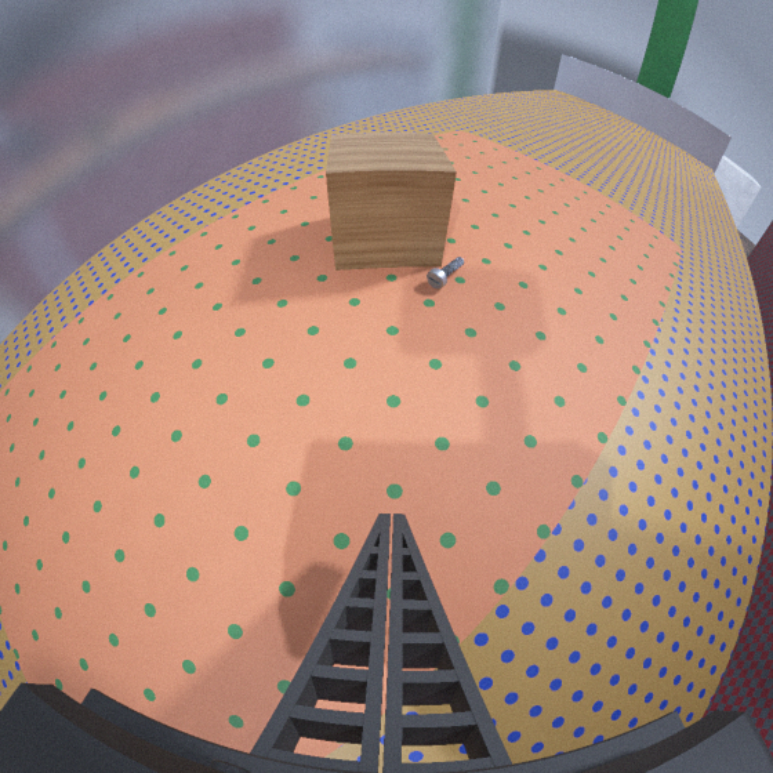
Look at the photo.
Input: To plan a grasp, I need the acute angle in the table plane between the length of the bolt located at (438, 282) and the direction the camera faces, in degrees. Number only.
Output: 41
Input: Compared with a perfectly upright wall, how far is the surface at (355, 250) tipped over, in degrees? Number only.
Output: 0
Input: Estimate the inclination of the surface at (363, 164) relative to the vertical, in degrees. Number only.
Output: 89
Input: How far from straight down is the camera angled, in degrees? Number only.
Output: 31
